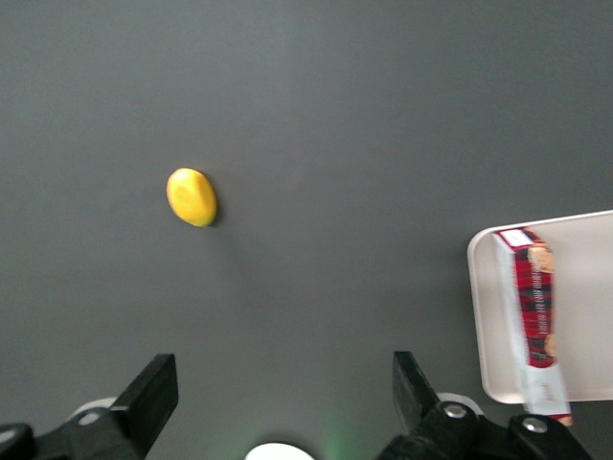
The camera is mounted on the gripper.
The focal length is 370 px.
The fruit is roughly 6.1 cm across.
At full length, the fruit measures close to 8.6 cm.
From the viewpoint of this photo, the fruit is 51.2 cm away.
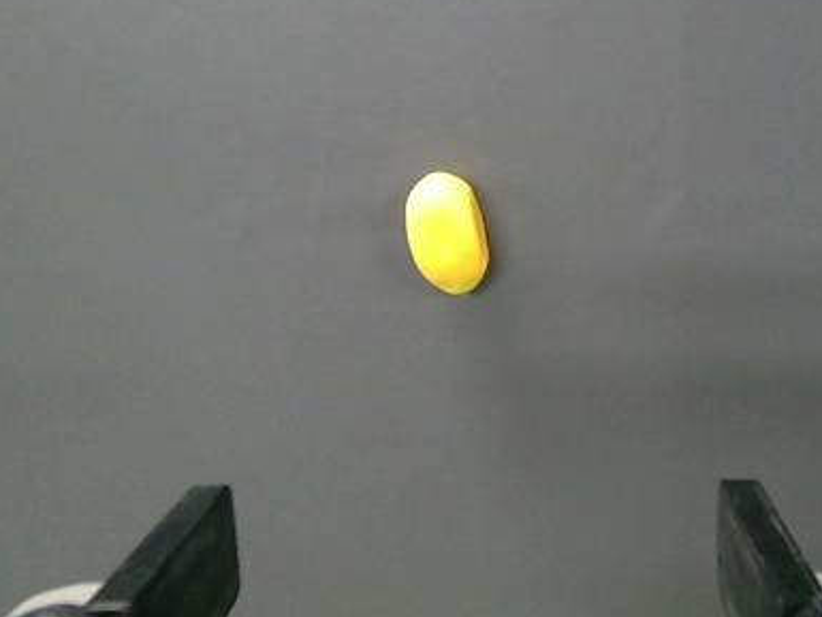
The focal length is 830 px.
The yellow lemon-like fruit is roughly 5.5 cm across.
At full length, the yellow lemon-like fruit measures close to 8.7 cm.
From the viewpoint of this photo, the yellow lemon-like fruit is 55.4 cm away.
